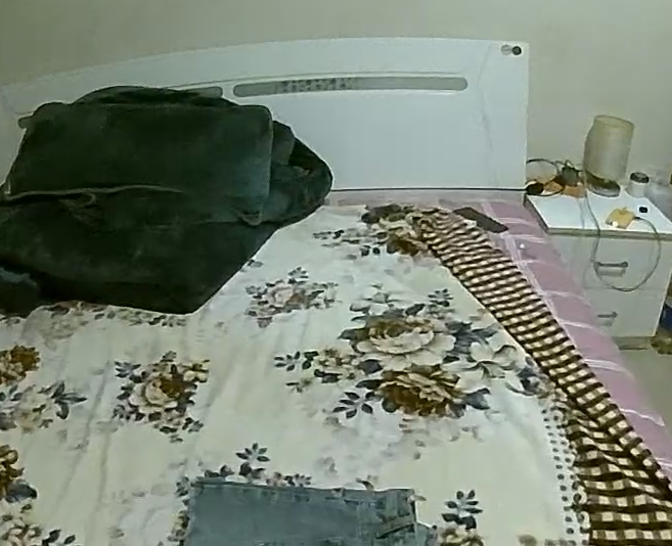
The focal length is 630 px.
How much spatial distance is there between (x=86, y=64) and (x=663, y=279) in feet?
6.303

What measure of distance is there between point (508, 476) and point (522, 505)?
0.191 ft

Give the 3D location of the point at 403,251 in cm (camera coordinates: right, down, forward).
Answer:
(16.5, -5.6, 155.3)

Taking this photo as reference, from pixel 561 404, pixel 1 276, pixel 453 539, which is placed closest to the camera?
pixel 453 539

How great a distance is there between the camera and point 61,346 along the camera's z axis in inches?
48.69

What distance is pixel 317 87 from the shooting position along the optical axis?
1.841 meters

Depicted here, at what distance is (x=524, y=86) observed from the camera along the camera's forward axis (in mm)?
1852

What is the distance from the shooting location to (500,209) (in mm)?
1825

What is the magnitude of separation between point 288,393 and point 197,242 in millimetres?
498

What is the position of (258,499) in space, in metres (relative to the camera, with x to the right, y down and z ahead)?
(-0.106, 0.298, 0.794)

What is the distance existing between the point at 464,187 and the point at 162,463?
135.5 centimetres

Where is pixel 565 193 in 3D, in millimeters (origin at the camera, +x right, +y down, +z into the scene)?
(729, -277, 1937)

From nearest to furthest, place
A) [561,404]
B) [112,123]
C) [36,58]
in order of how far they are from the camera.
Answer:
[561,404] → [112,123] → [36,58]

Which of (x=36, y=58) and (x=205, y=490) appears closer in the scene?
(x=205, y=490)

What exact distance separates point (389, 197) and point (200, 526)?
4.222 ft

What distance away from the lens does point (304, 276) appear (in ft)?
4.765

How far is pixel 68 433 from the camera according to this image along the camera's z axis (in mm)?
1008

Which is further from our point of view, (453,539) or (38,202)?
(38,202)

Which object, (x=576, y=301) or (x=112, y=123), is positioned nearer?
(x=576, y=301)

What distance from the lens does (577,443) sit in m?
0.915

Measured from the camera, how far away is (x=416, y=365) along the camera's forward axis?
1134mm

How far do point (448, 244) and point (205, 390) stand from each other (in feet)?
2.496

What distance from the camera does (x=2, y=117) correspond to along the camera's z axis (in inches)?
74.04
